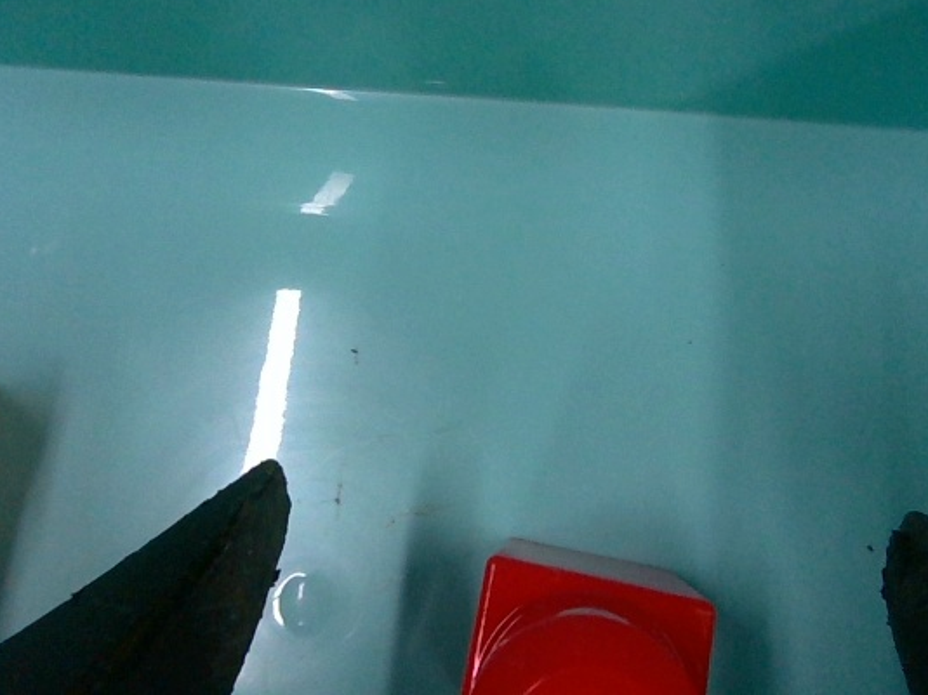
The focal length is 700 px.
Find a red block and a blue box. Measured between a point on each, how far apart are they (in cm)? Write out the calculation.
Red block: pixel (588, 626), depth ≈ 8.0 cm
Blue box: pixel (536, 259), depth ≈ 13.3 cm
Offset across the image ≈ 4.5 cm
Depth offset = 13.3 - 8.0 = 5.3 cm
Straight-line distance = √(offset across the image² + depth offset²) = √(4.5² + 5.3²) = 7.0 cm
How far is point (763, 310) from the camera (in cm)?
12.8
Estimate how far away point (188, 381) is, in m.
0.135
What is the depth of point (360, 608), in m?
0.124
